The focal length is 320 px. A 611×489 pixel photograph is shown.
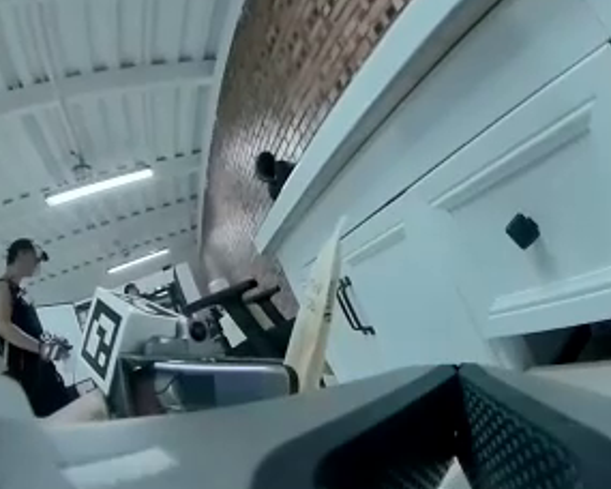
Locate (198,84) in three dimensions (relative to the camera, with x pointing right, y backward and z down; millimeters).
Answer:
(-1062, -2970, -1393)

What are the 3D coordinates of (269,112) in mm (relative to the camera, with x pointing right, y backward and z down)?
(-250, -1947, -765)

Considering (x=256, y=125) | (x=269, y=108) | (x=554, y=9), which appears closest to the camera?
(x=554, y=9)

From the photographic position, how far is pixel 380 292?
1.807 feet

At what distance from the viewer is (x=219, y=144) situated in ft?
10.67

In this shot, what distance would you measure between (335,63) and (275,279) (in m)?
2.01

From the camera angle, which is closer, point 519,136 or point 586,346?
point 519,136

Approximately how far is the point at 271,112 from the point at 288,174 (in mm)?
815

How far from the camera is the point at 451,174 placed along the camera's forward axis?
1.045 ft

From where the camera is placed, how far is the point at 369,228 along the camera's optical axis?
0.51 m

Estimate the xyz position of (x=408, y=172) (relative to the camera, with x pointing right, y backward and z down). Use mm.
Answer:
(123, -385, -89)

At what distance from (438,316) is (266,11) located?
1.90m

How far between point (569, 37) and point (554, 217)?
15.9 centimetres

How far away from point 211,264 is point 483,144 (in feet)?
16.75

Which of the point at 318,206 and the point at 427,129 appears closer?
the point at 427,129

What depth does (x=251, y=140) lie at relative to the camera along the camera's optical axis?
7.663 ft

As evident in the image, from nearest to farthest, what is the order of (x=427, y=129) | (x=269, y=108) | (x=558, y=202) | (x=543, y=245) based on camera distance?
(x=558, y=202), (x=543, y=245), (x=427, y=129), (x=269, y=108)

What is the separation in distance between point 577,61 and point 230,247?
168.04 inches

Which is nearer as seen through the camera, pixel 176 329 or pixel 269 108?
pixel 176 329

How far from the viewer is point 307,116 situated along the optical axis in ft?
5.03

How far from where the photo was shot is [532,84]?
0.20m

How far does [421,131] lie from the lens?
0.34 m

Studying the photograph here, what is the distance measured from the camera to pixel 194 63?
2.88 meters
